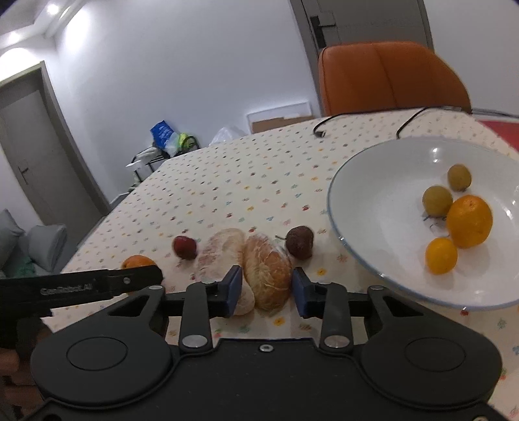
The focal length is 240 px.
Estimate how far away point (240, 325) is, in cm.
15.3
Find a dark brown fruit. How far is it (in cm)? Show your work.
Pixel: (300, 242)
Endpoints: (297, 260), (300, 225)
Size in pixels = √((300 - 297)² + (260 - 225)²) = 35 px
True size ≈ 2.7 cm
Distance from the camera = focal length × true size / size in pixels = 240 × 2.7 / 35 = 18.5 cm
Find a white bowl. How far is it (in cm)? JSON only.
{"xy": [363, 207], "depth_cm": 18.8}
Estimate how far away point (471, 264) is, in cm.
12.2
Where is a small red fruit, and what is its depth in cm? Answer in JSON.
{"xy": [185, 247], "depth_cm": 21.8}
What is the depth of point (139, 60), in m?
1.44
